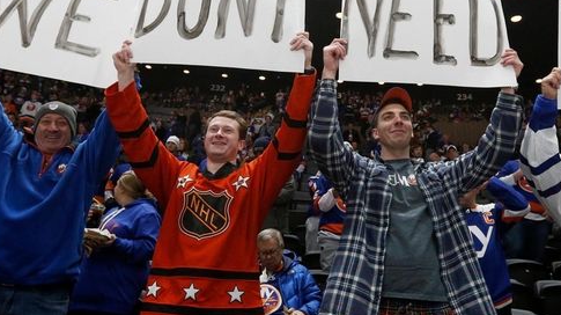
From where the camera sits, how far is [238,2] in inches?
80.3

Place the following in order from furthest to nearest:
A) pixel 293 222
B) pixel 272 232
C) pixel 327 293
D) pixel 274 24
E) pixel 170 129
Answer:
pixel 170 129, pixel 293 222, pixel 272 232, pixel 274 24, pixel 327 293

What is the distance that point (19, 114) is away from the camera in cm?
1175

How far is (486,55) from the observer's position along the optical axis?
6.26ft

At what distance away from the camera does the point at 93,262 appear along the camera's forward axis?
9.90 feet

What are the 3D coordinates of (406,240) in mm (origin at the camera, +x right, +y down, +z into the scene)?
(416, 273, 1732)

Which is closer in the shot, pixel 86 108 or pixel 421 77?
pixel 421 77

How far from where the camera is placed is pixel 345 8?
1985 millimetres

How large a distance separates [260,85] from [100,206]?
1783cm

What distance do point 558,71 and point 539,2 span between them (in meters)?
13.6

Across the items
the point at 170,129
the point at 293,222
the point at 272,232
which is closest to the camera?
the point at 272,232

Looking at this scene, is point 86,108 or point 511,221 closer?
point 511,221

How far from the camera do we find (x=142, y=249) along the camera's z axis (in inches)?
115

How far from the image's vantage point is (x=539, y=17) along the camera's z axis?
14551mm

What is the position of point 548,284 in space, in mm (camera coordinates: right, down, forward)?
(2036, 966, 3887)

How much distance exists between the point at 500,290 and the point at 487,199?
5814mm

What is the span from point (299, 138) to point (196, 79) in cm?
1989

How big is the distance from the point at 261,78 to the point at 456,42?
66.0 feet

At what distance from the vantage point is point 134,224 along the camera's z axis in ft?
9.93

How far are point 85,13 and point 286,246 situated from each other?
3.89 meters

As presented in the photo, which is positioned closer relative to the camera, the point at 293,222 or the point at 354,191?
the point at 354,191

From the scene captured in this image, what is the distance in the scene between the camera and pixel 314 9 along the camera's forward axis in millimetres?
15267

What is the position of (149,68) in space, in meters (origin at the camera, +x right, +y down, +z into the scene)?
(-4.98, -3.41, 21.14)
